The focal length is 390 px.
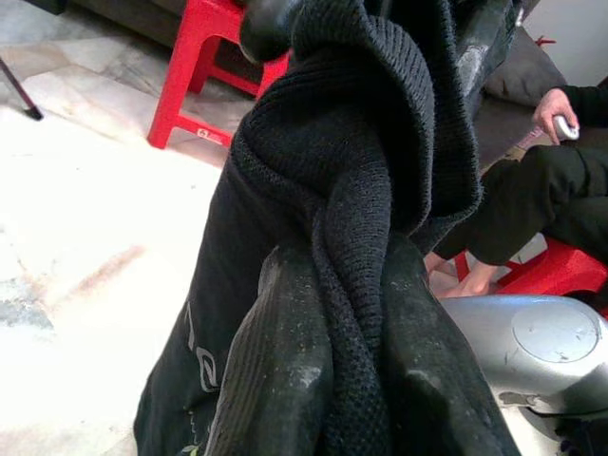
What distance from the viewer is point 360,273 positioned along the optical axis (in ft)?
0.212

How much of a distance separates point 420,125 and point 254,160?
0.140ft

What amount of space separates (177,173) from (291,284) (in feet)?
3.600

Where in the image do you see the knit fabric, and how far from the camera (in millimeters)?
[360, 181], 74 millimeters

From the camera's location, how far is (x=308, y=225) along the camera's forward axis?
82mm

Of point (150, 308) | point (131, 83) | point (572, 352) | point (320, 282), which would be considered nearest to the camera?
point (320, 282)

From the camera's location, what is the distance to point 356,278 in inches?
2.52

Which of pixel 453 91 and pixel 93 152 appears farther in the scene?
pixel 93 152

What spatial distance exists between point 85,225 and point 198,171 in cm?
35.2

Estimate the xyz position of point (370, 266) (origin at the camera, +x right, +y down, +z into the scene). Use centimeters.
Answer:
(1.0, 0.7, 6.5)

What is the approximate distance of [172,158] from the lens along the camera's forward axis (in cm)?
111.1

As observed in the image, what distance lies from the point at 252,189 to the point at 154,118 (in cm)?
110.3

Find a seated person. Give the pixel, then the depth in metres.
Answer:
(532,200), 0.868 metres

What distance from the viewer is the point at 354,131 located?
0.079 metres

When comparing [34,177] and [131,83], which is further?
[131,83]

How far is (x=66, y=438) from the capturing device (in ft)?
2.110

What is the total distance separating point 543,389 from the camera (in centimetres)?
27.8

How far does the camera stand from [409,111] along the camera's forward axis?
7.2 centimetres

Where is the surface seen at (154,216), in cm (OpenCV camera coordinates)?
(-39.2, -2.3, 97.1)
